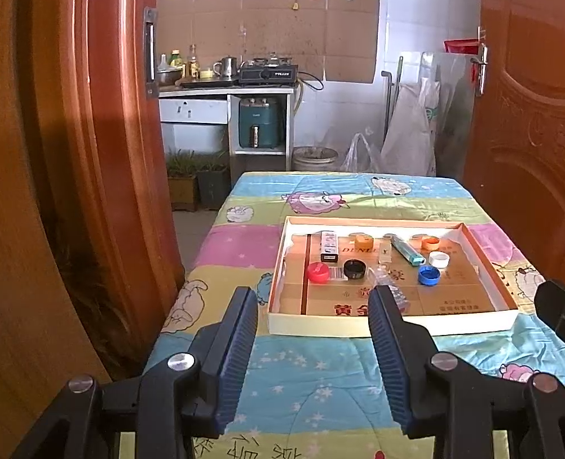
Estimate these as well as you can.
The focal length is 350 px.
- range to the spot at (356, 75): 2066 millimeters.
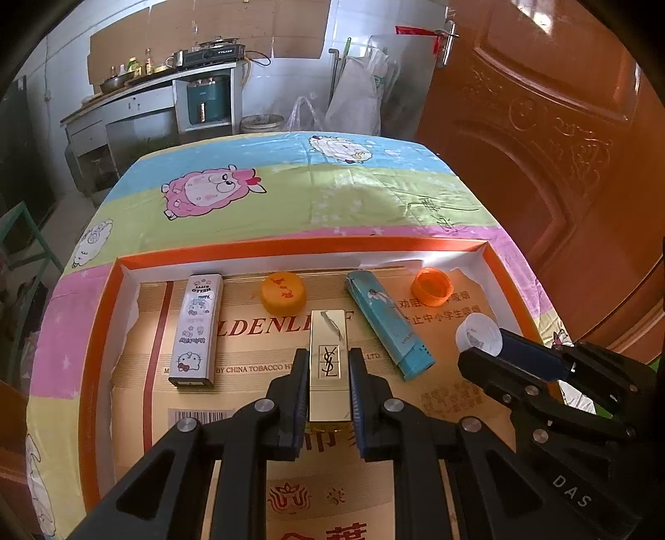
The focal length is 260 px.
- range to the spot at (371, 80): 860 millimeters.
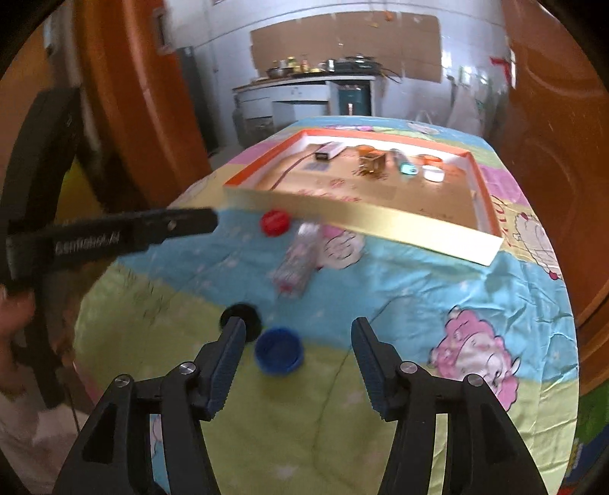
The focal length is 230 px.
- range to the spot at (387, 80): 1410 millimeters.
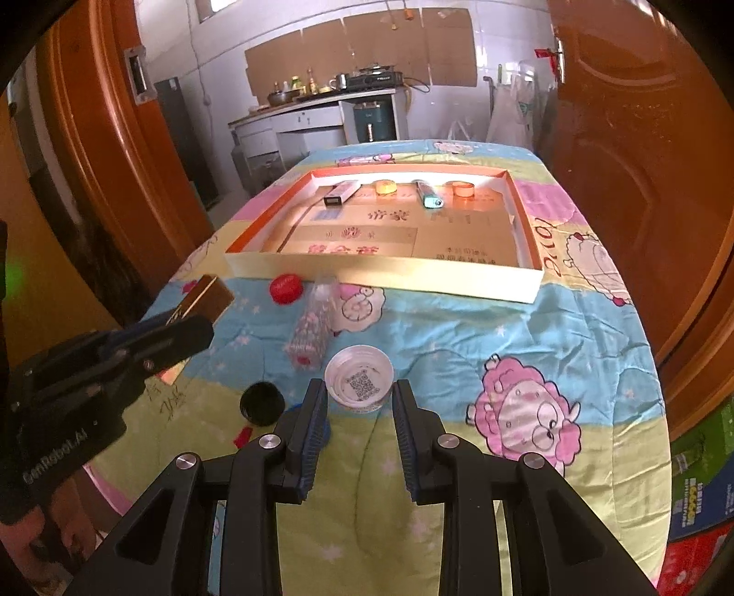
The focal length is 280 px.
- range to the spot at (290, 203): 367 millimeters.
